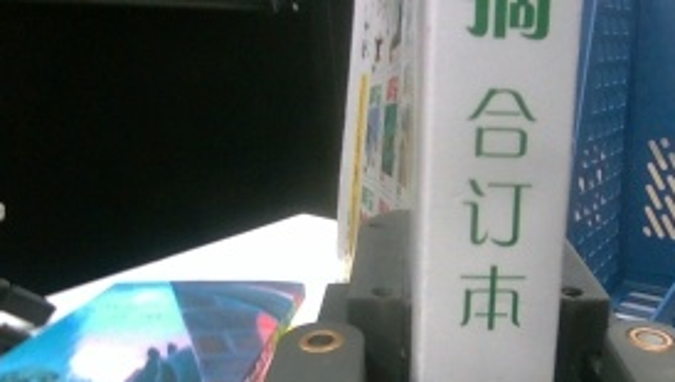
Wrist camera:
which farther the spot at 328,361 vs the spot at 599,225 ... spot at 599,225
true distance the spot at 599,225 to the spot at 84,250 (cm) ... 122.8
the spot at 247,324–the spot at 77,168 distance (cm) ... 107.6
depth at the spot at 84,250 (cm) ... 133.2
depth to the spot at 272,154 (cm) ... 168.4
the spot at 190,319 camera range (cm) ... 39.5
depth gap the spot at 77,168 vs the spot at 247,324 (cm) ... 92.7
